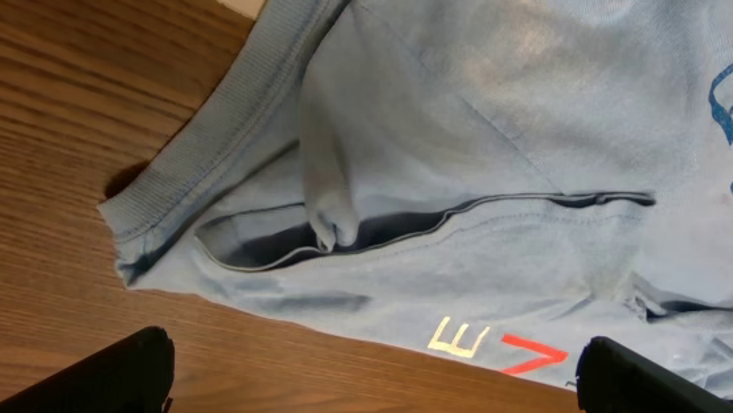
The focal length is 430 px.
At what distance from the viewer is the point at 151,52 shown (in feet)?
0.481

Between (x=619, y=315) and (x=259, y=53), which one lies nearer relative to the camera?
(x=259, y=53)

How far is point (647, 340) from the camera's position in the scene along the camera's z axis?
26.6 centimetres

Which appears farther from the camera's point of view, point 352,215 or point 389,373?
point 389,373

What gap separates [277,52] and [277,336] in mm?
152

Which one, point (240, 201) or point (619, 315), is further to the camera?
point (619, 315)

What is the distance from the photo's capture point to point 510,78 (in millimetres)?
159

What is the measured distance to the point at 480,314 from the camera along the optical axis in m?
0.226

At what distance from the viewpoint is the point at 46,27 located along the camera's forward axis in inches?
5.47

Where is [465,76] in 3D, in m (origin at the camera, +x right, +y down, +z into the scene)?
(0.037, -0.048, 0.158)

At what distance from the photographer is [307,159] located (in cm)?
17.1

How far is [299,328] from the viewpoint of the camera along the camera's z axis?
0.770 feet

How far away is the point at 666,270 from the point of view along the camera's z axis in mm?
229

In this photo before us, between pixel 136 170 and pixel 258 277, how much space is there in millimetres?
66

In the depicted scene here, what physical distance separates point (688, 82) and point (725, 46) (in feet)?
0.056

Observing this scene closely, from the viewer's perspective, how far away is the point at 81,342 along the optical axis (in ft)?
0.725

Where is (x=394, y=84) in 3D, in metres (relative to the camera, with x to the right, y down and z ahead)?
(0.011, -0.045, 0.159)

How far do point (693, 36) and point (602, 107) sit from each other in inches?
1.58

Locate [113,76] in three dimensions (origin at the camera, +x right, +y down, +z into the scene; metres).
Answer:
(-0.088, -0.045, 0.150)

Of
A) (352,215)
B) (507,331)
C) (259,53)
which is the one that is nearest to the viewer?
(259,53)

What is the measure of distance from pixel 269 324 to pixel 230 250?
0.200ft

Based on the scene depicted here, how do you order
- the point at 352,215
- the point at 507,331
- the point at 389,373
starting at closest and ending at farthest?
1. the point at 352,215
2. the point at 507,331
3. the point at 389,373

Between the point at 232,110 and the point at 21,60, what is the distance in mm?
68
